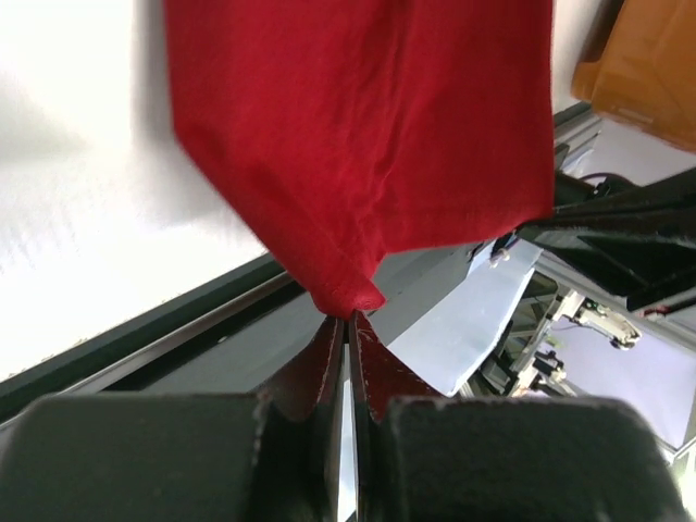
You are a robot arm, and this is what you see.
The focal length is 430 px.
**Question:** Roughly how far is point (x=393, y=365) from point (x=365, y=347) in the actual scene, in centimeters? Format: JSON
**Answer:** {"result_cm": 1.3}

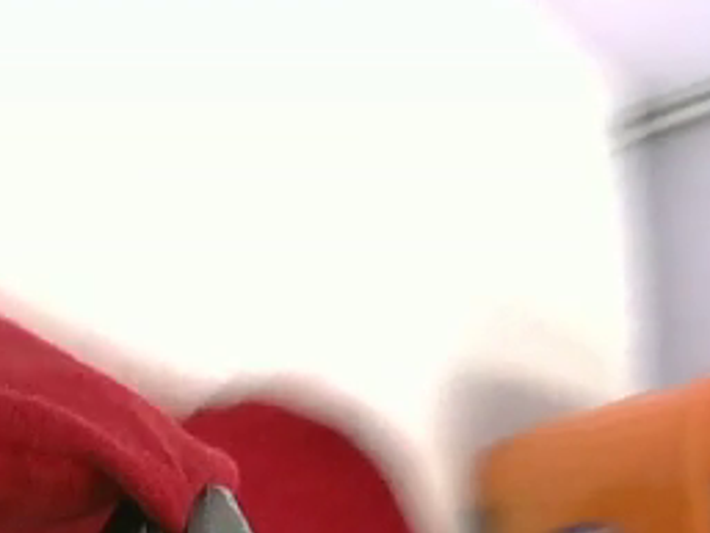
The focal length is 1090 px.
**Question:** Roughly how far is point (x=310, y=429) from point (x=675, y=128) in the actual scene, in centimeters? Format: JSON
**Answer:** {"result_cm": 61.4}

